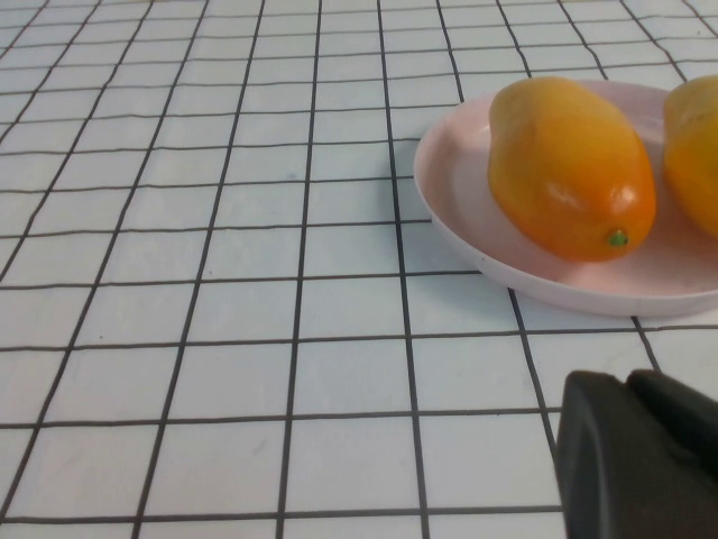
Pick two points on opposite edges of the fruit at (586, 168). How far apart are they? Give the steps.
True size ≈ 7.0 cm
Edge pixels: (488, 168), (651, 168)
Apparent size = 651 − 488 = 163 px
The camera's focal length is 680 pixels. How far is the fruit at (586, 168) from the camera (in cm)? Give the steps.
Distance from the camera = focal length × true size / apparent size = 680 × 7.0 / 163 = 29.2 cm
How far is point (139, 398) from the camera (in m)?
0.275
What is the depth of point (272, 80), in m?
0.478
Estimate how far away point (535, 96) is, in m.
0.328
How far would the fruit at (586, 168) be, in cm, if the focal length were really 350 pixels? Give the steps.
Distance from the camera = focal length × true size / apparent size = 350 × 7.0 / 163 = 15.0 cm
